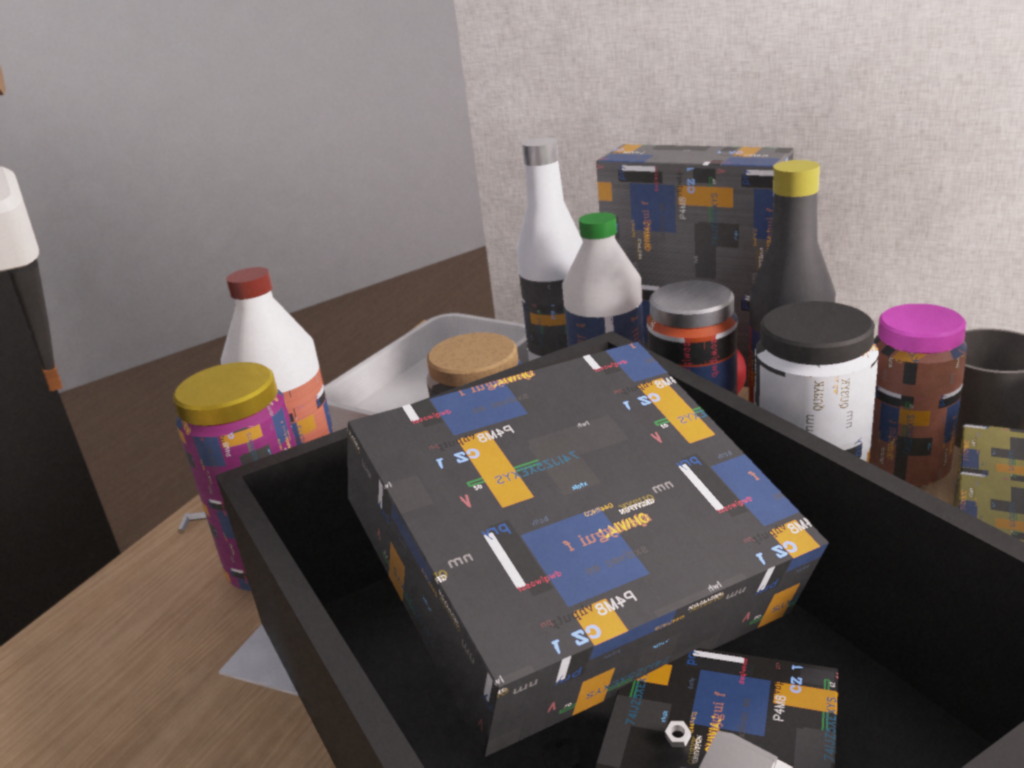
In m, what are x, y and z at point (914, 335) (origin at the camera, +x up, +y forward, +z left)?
(0.033, 0.618, -0.273)

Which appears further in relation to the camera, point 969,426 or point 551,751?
point 969,426

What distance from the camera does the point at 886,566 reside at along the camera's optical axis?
49.0 centimetres

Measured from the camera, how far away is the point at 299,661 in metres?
0.488

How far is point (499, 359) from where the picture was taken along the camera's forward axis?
0.700 meters

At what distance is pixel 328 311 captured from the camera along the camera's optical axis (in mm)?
3378

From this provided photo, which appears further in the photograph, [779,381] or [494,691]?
[779,381]

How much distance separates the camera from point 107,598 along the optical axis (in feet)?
2.171

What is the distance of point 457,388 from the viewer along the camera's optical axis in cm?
62.7

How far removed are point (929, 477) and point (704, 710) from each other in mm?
328

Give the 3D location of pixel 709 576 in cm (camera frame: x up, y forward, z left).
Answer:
(-9.2, 43.5, -9.4)

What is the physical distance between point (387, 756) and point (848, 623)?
0.303 m

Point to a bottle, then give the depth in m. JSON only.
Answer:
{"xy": [544, 249], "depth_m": 0.794}

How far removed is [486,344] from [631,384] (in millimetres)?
215

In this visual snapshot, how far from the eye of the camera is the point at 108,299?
9.847ft

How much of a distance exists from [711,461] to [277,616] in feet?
0.840

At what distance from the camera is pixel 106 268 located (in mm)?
2967

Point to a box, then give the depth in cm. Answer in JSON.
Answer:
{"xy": [571, 535], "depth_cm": 44.4}

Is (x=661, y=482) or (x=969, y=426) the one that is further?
(x=969, y=426)
